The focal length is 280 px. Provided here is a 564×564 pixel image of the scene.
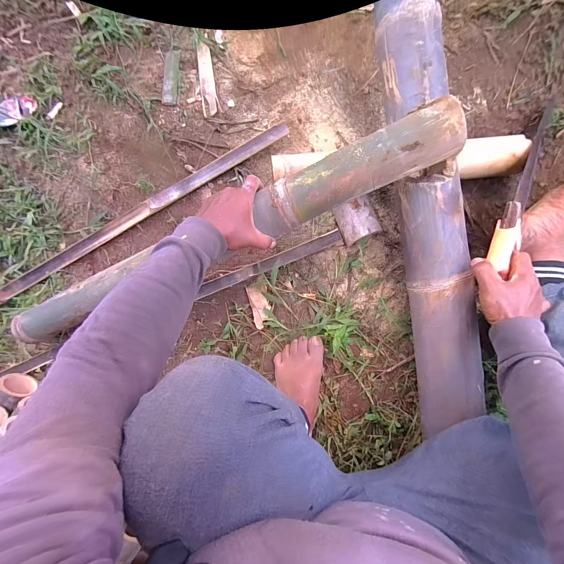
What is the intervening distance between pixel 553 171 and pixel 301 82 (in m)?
0.580

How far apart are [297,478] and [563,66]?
92.8cm

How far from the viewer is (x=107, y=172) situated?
710 mm

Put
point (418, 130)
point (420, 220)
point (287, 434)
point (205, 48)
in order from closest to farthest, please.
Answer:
point (287, 434) < point (418, 130) < point (420, 220) < point (205, 48)

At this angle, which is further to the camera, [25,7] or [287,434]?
[25,7]

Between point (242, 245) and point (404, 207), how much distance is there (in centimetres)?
27.3

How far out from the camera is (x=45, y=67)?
75.4 centimetres

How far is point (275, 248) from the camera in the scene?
0.623 meters

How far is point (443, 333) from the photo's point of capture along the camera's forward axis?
441 mm

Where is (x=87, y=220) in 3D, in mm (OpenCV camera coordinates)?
(-497, -159, 714)

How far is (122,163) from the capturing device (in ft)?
2.330

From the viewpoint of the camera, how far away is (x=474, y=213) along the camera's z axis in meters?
0.579

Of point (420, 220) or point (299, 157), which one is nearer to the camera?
point (420, 220)

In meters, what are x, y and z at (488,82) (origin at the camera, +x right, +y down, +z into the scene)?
(0.452, -0.438, 0.612)

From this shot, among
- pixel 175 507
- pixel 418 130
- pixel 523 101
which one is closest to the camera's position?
pixel 175 507

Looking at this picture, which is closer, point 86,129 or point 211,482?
point 211,482

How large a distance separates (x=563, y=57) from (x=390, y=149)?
0.584 m

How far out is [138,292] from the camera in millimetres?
320

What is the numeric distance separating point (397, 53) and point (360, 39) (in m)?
0.320

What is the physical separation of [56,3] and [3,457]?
1.185 metres

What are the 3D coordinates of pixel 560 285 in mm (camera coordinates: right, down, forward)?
(455, 5, 457)

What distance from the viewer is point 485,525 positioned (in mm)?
331

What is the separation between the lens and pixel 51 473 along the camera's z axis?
0.570ft
